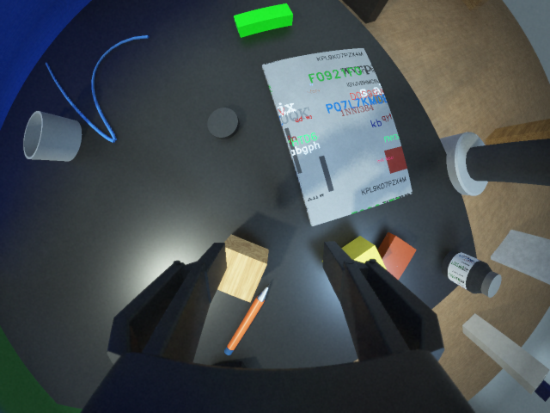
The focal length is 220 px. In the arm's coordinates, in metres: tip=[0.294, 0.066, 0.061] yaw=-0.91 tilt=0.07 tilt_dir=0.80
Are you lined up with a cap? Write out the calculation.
Cap: at (223, 123)
Going straight down, the gripper lands at: (275, 234)
Offset right in the image ≈ -0.052 m
Offset up in the image ≈ 0.122 m
Image right, in the arm's axes = (cos(yaw), sin(yaw)) = (cos(-0.91), sin(-0.91)) = (0.614, -0.790)
Image up, in the arm's axes = (-sin(yaw), cos(yaw)) = (0.790, 0.614)
Move = offset right × image right + offset up × image up = -0.052 × (0.614, -0.790) + 0.122 × (0.790, 0.614) = (0.064, 0.116) m
Target = tip + move = (0.294, 0.066) + (0.064, 0.116) = (0.358, 0.182) m
Length of the move = √(0.064² + 0.116²) = 0.132 m
Lined up (within 0.02 m)? 0.132 ≥ 0.02, so no
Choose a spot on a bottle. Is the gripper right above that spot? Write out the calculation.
Bottle: at (471, 274)
Going straight down, the gripper lands at: (275, 234)
Offset right in the image ≈ 0.241 m
Offset up in the image ≈ -0.050 m
Image right, in the arm's axes = (cos(yaw), sin(yaw)) = (cos(-0.91), sin(-0.91)) = (0.614, -0.790)
Image up, in the arm's axes = (-sin(yaw), cos(yaw)) = (0.790, 0.614)
Move = offset right × image right + offset up × image up = 0.241 × (0.614, -0.790) + (-0.050) × (0.790, 0.614) = (0.108, -0.221) m
Target = tip + move = (0.294, 0.066) + (0.108, -0.221) = (0.402, -0.155) m
Length of the move = √(0.108² + (-0.221)²) = 0.246 m
Lined up (within 0.02 m)? 0.246 ≥ 0.02, so no
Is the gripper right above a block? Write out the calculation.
Block: at (243, 268)
Going straight down, the gripper lands at: (275, 234)
Offset right in the image ≈ -0.029 m
Offset up in the image ≈ -0.021 m
Image right, in the arm's axes = (cos(yaw), sin(yaw)) = (cos(-0.91), sin(-0.91)) = (0.614, -0.790)
Image up, in the arm's axes = (-sin(yaw), cos(yaw)) = (0.790, 0.614)
Move = offset right × image right + offset up × image up = -0.029 × (0.614, -0.790) + (-0.021) × (0.790, 0.614) = (-0.034, 0.010) m
Target = tip + move = (0.294, 0.066) + (-0.034, 0.010) = (0.260, 0.076) m
Length of the move = √((-0.034)² + 0.010²) = 0.035 m
Lined up (within 0.02 m)? 0.035 ≥ 0.02, so no
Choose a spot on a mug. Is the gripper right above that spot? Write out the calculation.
Mug: at (52, 138)
Going straight down, the gripper lands at: (275, 234)
Offset right in the image ≈ -0.290 m
Offset up in the image ≈ 0.132 m
Image right, in the arm's axes = (cos(yaw), sin(yaw)) = (cos(-0.91), sin(-0.91)) = (0.614, -0.790)
Image up, in the arm's axes = (-sin(yaw), cos(yaw)) = (0.790, 0.614)
Move = offset right × image right + offset up × image up = -0.290 × (0.614, -0.790) + 0.132 × (0.790, 0.614) = (-0.074, 0.310) m
Target = tip + move = (0.294, 0.066) + (-0.074, 0.310) = (0.220, 0.376) m
Length of the move = √((-0.074)² + 0.310²) = 0.319 m
Lined up (within 0.02 m)? 0.319 ≥ 0.02, so no
